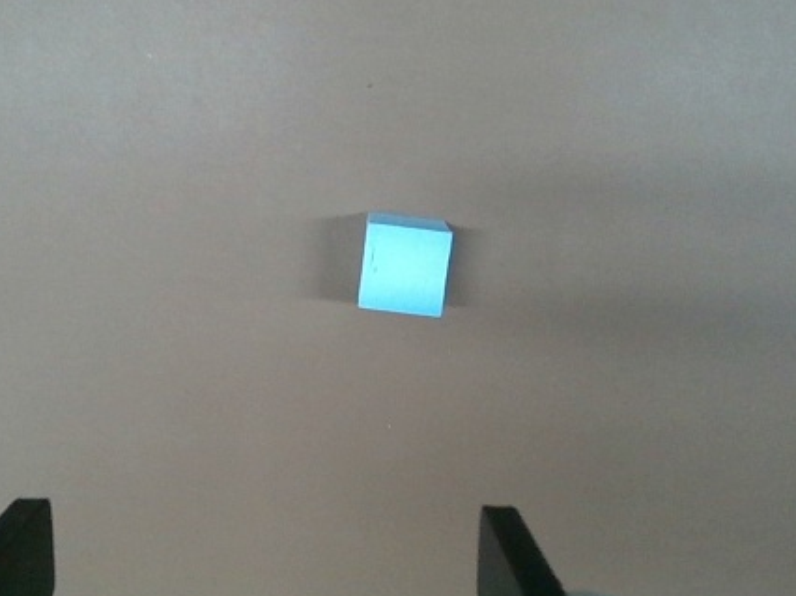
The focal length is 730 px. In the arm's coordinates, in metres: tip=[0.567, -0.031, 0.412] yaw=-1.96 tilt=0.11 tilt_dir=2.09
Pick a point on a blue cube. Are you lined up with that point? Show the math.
Blue cube: pixel (408, 266)
Going straight down, the gripper lands at: (333, 262)
Error right in the image ≈ 0.055 m
Error up in the image ≈ 0.006 m
Image right, in the arm's axes = (cos(yaw), sin(yaw)) = (cos(-1.96), sin(-1.96)) = (-0.379, -0.925)
Image up, in the arm's axes = (-sin(yaw), cos(yaw)) = (0.925, -0.379)
Move = error right × image right + error up × image up = 0.055 × (-0.379, -0.925) + 0.006 × (0.925, -0.379) = (-0.015, -0.053) m
New position = tip + move = (0.567, -0.031) + (-0.015, -0.053) = (0.552, -0.084) m
Length of the move = √((-0.015)² + (-0.053)²) = 0.055 m
Lined up (within 0.02 m)? 0.055 ≥ 0.02, so no
